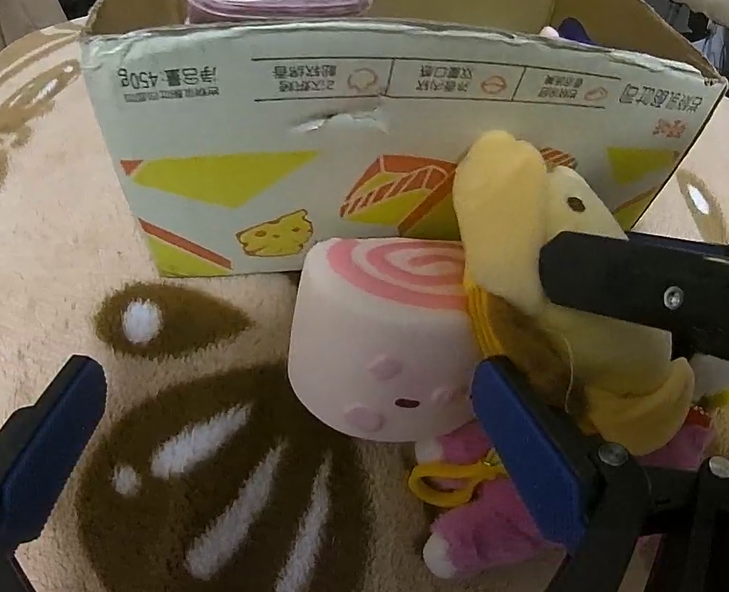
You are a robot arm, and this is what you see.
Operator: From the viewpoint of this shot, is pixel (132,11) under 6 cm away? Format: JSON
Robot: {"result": false}
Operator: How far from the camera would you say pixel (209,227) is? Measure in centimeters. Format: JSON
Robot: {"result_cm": 15}
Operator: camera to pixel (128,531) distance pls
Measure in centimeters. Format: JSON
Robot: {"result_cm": 13}
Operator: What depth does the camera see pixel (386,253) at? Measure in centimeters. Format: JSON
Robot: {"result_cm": 14}
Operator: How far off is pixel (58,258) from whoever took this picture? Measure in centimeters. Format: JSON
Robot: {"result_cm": 17}
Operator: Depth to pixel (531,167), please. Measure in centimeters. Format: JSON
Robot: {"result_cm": 12}
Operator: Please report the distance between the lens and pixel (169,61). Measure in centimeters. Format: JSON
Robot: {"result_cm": 9}
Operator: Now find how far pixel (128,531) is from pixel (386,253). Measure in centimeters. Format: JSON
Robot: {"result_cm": 13}
